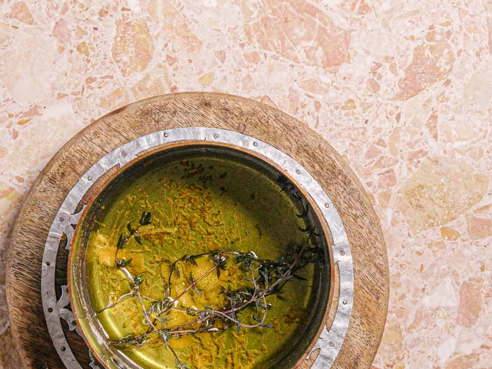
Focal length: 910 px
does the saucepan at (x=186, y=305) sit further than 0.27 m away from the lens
yes

